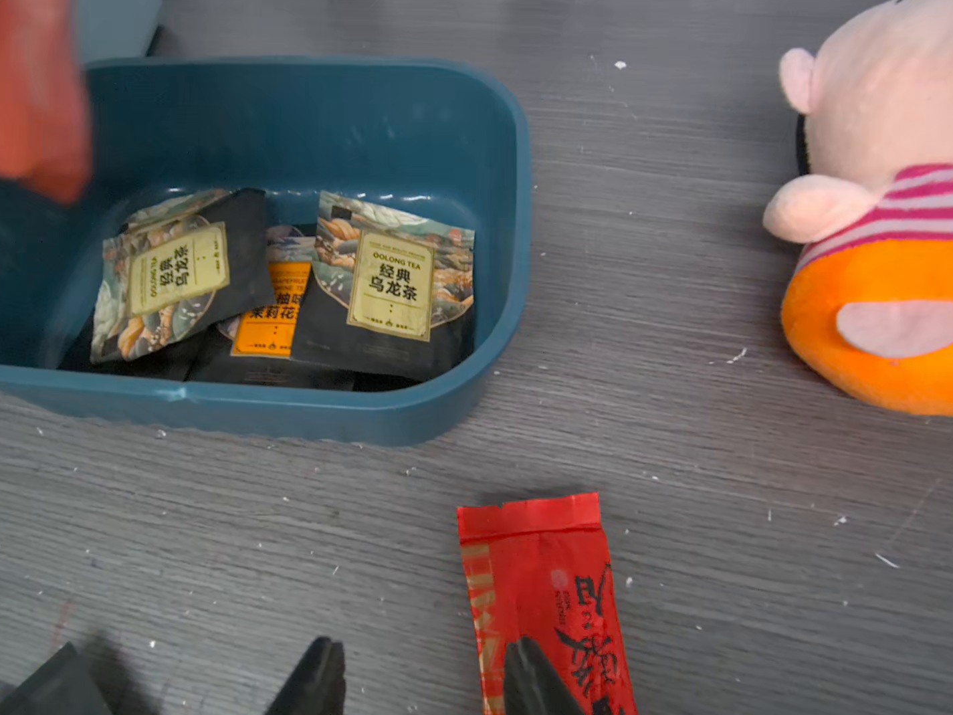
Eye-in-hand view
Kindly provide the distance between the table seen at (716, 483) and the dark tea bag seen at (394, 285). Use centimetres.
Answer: The distance is about 15.4 centimetres.
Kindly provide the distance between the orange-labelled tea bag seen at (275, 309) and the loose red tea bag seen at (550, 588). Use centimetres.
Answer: The distance is about 15.4 centimetres.
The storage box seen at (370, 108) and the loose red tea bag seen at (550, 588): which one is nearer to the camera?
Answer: Closer: the loose red tea bag
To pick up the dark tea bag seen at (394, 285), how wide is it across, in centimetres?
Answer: My estimate is 7.1 centimetres.
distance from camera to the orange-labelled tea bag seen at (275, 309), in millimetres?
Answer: 198 millimetres, roughly.
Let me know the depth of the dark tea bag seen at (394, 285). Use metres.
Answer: Depth: 0.201 metres.
